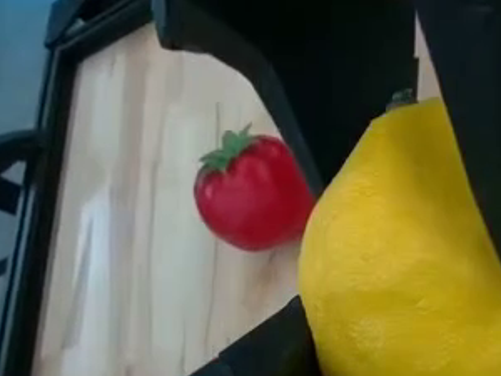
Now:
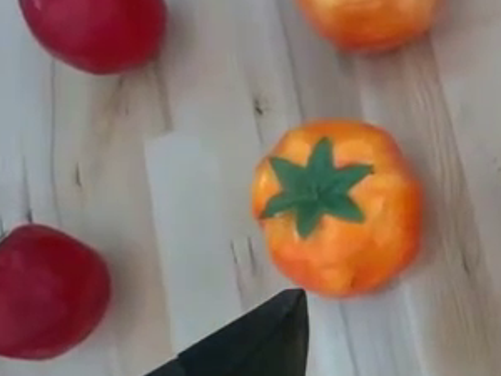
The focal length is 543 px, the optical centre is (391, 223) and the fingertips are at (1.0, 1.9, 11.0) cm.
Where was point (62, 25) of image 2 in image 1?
[227, 211]
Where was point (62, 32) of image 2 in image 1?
[226, 216]
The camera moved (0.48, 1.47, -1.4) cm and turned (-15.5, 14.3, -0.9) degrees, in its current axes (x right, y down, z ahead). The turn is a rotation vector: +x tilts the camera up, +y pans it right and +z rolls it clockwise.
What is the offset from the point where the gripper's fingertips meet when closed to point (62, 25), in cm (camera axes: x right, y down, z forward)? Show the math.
Same point in image 1: (227, 211)
Lens distortion: small, but the shift is too small to rely on once the turn is undone
Estimated depth ≈ 27.1 cm
Right of the camera ≈ -16.6 cm
Down from the camera ≈ -10.0 cm
From the fingertips = (right, down, depth) − fingertips = (-16.6, -10.0, 27.1) − (1.0, 1.9, 11.0) = (-17.6, -11.9, 16.1) cm
Would closing now pinch that exact spot? no
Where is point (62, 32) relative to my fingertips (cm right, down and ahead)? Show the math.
Same point in image 1: (226, 216)
Lens distortion: small, but the shift is too small to rely on once the turn is undone
Estimated depth ≈ 27.2 cm
Right of the camera ≈ -16.7 cm
Down from the camera ≈ -9.7 cm
From the fingertips = (right, down, depth) − fingertips = (-16.7, -9.7, 27.2) − (1.0, 1.9, 11.0) = (-17.7, -11.6, 16.2) cm
Would closing now pinch that exact spot? no
